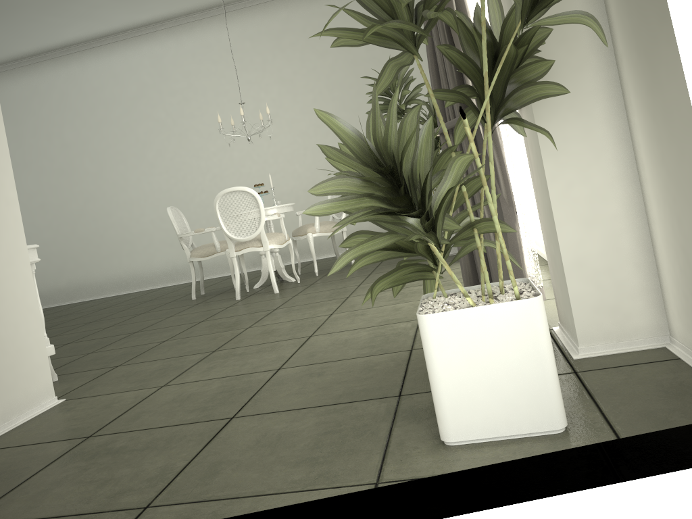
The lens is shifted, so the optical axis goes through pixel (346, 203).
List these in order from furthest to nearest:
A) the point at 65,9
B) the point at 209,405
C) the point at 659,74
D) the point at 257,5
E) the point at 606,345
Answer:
the point at 257,5 → the point at 65,9 → the point at 209,405 → the point at 606,345 → the point at 659,74

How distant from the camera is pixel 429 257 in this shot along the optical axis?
1.80 meters

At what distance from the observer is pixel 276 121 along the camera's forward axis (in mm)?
8897

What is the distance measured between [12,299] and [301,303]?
2.29m

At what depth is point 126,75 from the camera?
30.5ft

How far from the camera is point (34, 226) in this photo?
9.67 m

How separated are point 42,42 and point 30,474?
8570mm

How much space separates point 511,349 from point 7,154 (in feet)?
8.45

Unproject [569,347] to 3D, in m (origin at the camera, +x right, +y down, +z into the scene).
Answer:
(0.83, 0.53, 2.20)

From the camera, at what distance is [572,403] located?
5.56ft

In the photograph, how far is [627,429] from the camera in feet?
4.83

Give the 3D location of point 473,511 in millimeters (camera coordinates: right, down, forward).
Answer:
(304, 735, 1424)

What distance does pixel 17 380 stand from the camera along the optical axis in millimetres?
2712

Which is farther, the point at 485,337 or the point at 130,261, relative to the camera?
the point at 130,261

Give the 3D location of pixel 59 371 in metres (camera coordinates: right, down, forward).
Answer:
(-1.81, 1.06, 3.76)

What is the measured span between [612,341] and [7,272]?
2604 millimetres

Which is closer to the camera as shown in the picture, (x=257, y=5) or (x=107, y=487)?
(x=107, y=487)

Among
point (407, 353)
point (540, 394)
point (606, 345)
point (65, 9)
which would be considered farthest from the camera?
point (65, 9)

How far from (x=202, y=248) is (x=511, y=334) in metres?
5.38

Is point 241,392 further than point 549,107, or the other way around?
point 241,392

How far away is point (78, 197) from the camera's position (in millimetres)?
9511

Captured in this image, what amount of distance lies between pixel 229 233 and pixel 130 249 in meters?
4.35

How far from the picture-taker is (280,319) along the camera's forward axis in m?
4.11
